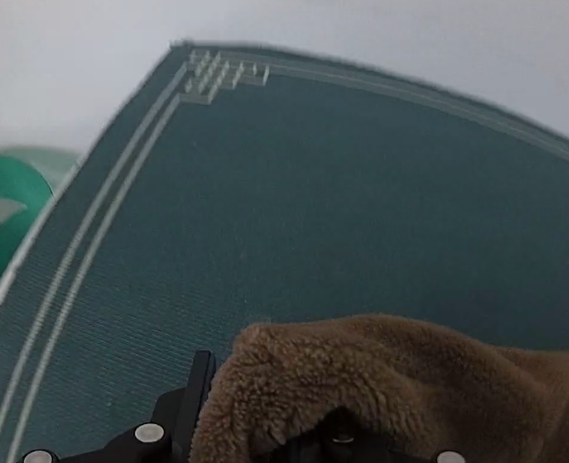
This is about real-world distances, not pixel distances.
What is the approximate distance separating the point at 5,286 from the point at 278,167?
19.0cm

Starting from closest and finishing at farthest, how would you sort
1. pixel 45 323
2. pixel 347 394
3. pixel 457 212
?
pixel 347 394, pixel 45 323, pixel 457 212

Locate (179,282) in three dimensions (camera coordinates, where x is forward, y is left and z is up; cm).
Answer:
(18.5, 5.4, -2.6)

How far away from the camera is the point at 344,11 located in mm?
299

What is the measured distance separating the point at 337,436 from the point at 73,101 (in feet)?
1.622

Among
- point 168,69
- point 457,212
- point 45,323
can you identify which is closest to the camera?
point 45,323

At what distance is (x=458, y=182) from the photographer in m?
0.258

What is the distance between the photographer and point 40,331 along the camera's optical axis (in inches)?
6.16

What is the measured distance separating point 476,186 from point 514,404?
205 millimetres

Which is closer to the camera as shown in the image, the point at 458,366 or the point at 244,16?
the point at 458,366

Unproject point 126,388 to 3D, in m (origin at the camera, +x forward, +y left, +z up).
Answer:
(0.148, 0.072, -0.072)

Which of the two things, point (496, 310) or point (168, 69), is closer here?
point (496, 310)

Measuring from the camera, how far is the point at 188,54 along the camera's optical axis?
13.24 inches

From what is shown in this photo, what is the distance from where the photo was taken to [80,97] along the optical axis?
0.403 m

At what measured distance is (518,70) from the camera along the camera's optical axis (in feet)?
0.988

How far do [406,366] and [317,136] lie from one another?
0.209 meters

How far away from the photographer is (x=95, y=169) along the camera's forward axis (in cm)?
22.8

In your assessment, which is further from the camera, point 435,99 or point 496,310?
point 435,99

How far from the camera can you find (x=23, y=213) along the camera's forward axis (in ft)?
1.296

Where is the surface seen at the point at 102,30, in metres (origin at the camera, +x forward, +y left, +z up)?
(0.327, 0.191, 0.228)

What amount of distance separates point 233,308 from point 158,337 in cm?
4.0

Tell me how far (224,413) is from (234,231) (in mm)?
145

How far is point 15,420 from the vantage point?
0.127 metres
